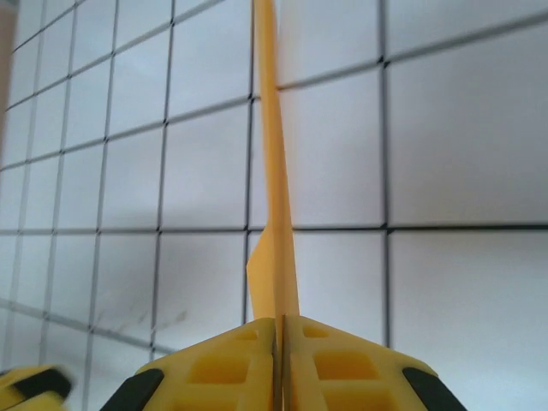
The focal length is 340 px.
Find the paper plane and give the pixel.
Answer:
[273,205]

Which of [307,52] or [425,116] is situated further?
[307,52]

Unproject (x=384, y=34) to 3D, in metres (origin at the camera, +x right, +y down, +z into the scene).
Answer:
(0.067, -0.106, 0.203)

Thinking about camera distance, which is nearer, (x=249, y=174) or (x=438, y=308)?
(x=438, y=308)

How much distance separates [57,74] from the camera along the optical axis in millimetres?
455

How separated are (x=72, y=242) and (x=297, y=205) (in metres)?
0.30

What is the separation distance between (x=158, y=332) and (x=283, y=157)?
183 millimetres

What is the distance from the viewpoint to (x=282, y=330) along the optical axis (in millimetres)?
82

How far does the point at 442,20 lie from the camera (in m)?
0.18

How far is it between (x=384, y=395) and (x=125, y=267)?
0.31 m

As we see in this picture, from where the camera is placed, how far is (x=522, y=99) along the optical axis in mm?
161

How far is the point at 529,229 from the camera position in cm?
15.5

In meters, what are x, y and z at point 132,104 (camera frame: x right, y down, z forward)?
(-0.145, -0.108, 0.346)

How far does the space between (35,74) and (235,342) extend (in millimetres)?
593

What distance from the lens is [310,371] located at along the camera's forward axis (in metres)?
0.06

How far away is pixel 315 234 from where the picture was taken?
0.21 m

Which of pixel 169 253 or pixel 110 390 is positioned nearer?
pixel 169 253

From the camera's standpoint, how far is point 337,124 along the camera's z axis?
21.5 centimetres
